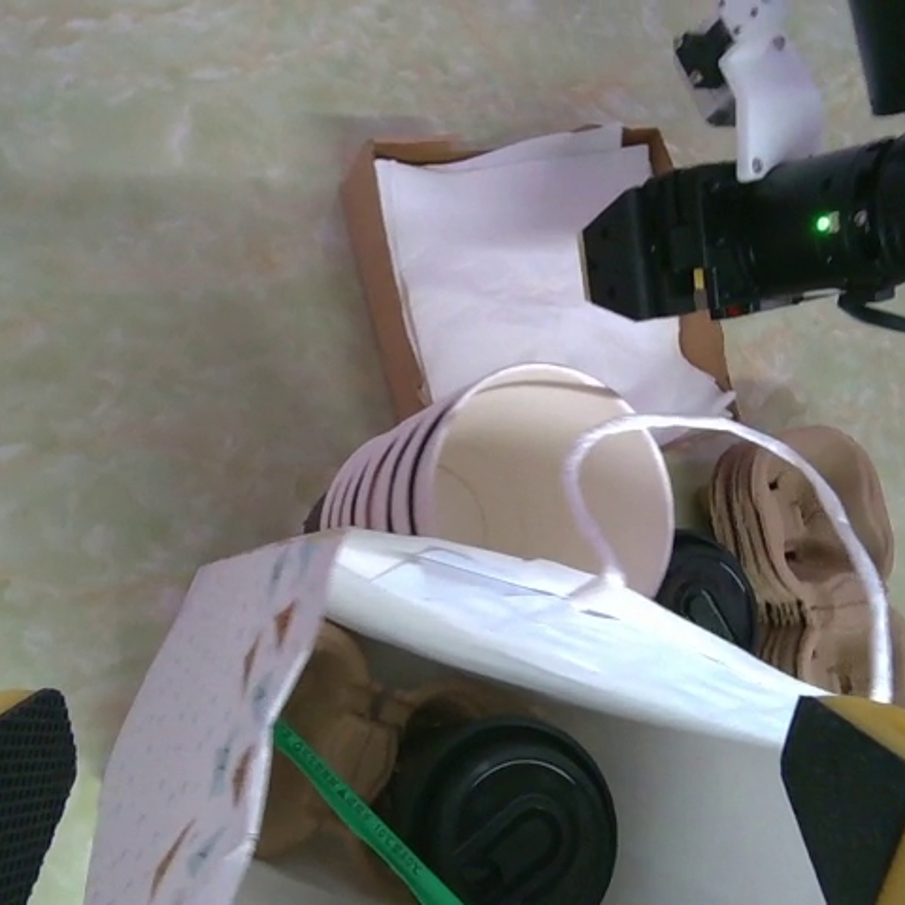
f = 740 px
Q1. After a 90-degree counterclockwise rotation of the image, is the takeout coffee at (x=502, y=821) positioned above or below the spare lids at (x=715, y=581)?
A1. Below

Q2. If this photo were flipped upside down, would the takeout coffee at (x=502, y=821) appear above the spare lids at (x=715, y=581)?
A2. Yes

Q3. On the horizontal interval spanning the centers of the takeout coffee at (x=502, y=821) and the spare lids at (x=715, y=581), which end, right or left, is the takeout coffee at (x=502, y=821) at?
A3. Left

